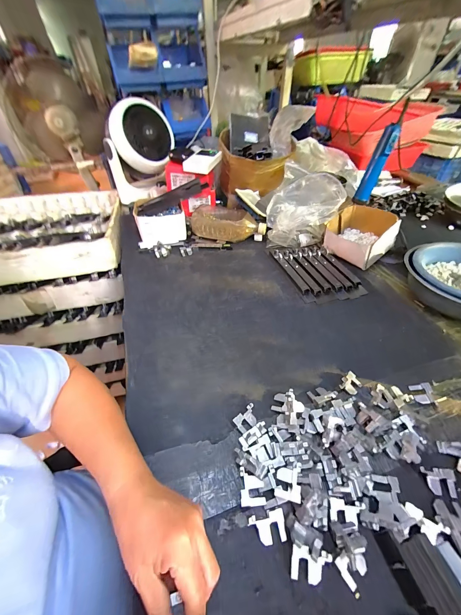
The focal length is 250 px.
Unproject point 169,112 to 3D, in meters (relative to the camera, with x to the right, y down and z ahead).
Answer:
(-0.257, -0.823, 1.045)

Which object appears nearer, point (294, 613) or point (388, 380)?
point (294, 613)

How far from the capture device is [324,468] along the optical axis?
0.961ft

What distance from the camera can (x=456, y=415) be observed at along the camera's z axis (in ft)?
1.143

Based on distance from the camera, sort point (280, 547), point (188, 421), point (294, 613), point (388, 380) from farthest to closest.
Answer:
1. point (388, 380)
2. point (188, 421)
3. point (280, 547)
4. point (294, 613)

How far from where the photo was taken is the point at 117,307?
2.550 ft

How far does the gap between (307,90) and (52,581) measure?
1670 millimetres

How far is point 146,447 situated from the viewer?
0.308 metres

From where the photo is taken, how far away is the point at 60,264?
63.5cm

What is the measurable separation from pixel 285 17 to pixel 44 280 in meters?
0.833

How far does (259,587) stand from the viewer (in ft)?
0.747

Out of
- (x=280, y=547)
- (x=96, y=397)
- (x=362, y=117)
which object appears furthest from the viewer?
(x=362, y=117)

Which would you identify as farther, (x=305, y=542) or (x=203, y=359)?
(x=203, y=359)

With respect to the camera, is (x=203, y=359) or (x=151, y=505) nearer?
(x=151, y=505)

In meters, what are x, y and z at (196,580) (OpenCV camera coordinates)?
(-0.026, 0.210, 0.190)

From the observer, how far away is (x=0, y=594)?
0.564 ft

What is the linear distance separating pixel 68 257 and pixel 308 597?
0.741m

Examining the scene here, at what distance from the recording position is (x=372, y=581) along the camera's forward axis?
0.230 m

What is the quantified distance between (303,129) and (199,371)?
127.7 cm

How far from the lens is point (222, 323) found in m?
0.470

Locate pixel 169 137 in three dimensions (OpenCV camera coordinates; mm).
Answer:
(-204, -562, 820)

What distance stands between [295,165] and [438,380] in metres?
0.640

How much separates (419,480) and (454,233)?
75.8 cm
